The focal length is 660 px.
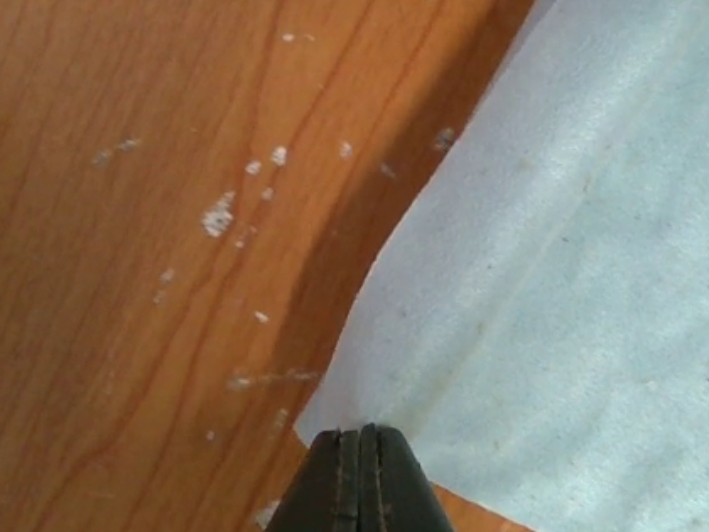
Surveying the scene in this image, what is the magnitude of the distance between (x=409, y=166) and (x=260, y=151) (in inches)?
1.15

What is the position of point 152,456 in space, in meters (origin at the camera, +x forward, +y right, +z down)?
(0.125, -0.038, 0.036)

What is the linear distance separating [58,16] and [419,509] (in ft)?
0.403

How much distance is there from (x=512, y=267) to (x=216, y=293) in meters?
0.055

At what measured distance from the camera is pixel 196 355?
126 mm

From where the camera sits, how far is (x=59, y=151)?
13.2 centimetres

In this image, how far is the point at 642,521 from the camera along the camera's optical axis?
11.4cm

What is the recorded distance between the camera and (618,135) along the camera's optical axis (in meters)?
0.117

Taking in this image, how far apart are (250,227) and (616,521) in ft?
0.273

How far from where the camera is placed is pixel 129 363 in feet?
0.417

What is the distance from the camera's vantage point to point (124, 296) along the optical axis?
0.128m

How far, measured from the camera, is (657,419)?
0.377ft

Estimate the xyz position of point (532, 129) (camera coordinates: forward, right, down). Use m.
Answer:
(0.116, 0.031, -0.024)

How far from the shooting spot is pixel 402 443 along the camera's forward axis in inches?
3.50

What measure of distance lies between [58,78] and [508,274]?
0.324 feet

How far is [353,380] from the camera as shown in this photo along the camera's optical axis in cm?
11.6

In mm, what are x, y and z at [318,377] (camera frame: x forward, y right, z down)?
(124, -7, 21)

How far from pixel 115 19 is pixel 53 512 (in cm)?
9.8
